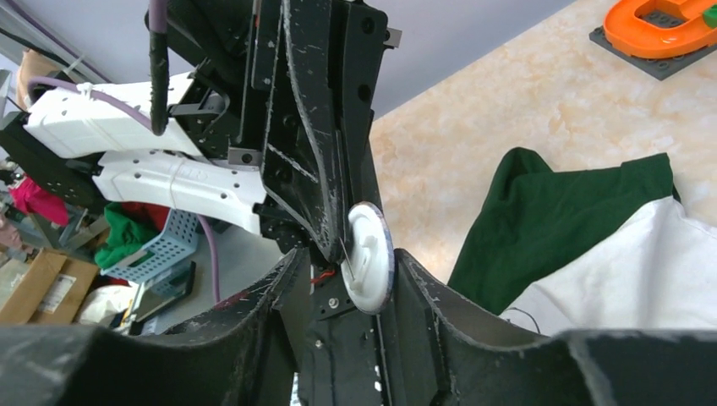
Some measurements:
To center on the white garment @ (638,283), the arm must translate right.
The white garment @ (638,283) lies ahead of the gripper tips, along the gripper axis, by 59mm.
